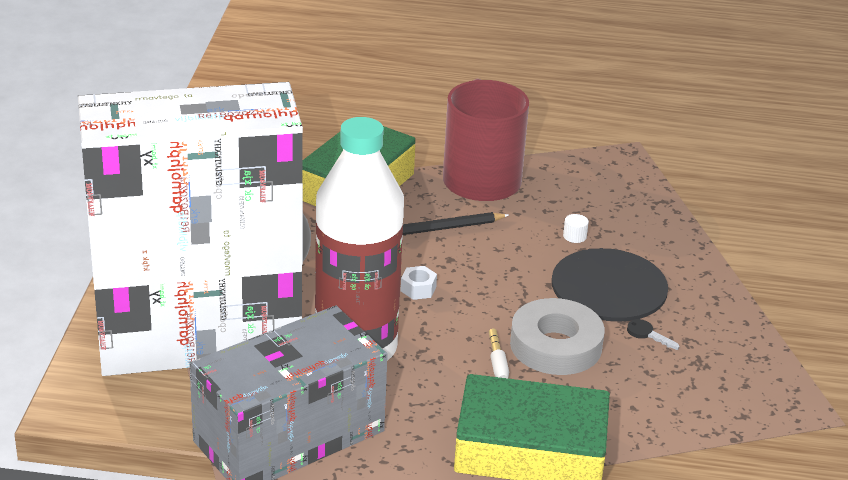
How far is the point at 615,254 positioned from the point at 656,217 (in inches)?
3.01

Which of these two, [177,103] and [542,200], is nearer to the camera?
[177,103]

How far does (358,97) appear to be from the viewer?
156.9 centimetres

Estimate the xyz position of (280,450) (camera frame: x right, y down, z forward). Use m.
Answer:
(-0.098, 0.144, 1.122)

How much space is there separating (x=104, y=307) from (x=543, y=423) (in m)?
0.33

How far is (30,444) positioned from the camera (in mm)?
1168

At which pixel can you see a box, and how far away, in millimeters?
(288, 396), 1099 millimeters

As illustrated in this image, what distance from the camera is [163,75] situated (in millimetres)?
3161

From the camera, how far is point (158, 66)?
3189mm

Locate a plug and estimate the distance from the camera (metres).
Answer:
(498, 356), 1.238 metres

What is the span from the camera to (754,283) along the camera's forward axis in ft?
4.43

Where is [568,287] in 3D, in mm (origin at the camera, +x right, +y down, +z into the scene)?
(117, 38, 1326)

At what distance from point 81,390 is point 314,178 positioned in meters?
0.30

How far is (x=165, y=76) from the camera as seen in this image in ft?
10.36

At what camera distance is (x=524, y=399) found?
1.16m

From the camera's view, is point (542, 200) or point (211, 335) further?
point (542, 200)

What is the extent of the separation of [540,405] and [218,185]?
0.897ft

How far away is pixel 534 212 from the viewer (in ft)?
4.66

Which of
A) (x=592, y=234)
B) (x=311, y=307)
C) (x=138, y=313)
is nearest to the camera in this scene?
(x=138, y=313)
